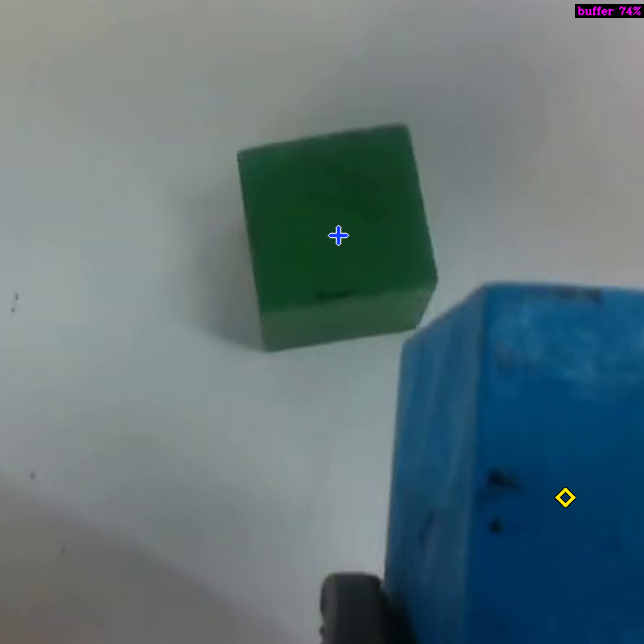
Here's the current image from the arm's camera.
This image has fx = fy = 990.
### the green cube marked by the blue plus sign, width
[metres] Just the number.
0.049

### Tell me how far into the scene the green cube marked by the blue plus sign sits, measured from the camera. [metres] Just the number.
0.270

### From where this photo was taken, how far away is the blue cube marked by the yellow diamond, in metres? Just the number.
0.081

